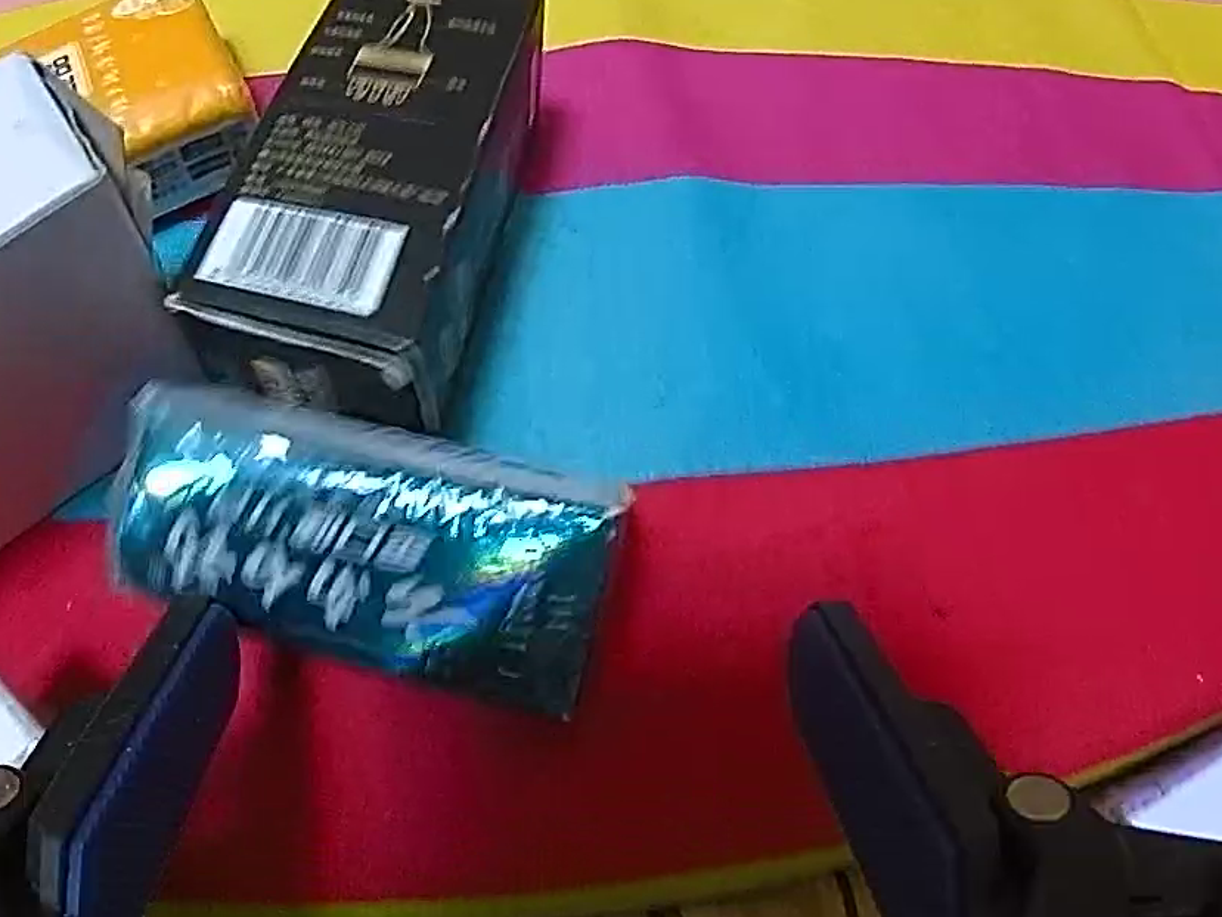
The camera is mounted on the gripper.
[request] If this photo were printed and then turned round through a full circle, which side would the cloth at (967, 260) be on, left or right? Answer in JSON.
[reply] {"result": "right"}
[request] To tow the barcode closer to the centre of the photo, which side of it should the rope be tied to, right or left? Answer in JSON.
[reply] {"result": "right"}
